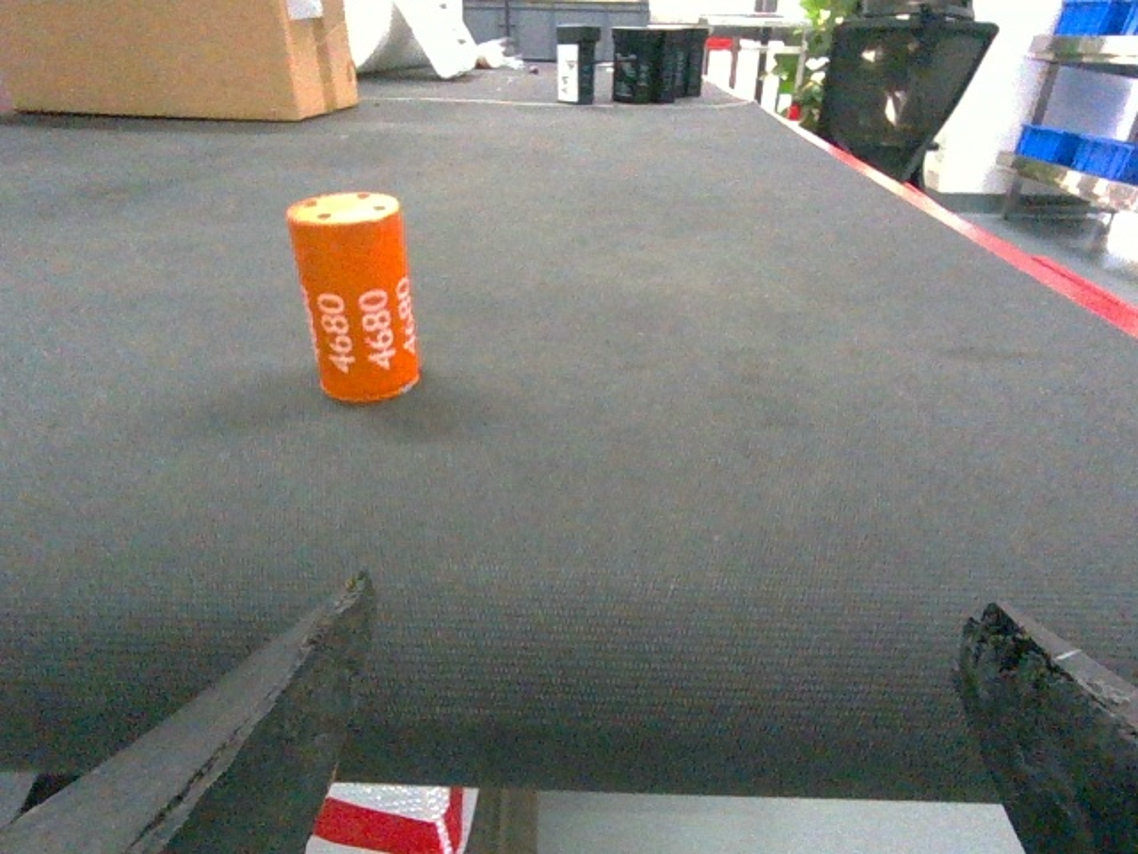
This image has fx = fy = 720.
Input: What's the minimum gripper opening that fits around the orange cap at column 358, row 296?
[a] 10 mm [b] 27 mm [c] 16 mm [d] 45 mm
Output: d
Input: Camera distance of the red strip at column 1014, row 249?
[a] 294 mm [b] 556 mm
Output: b
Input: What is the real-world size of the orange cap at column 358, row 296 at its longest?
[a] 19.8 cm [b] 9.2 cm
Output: b
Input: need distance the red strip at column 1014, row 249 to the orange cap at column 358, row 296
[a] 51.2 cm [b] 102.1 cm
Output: a
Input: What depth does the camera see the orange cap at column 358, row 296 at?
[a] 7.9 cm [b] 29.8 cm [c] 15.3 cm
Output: b
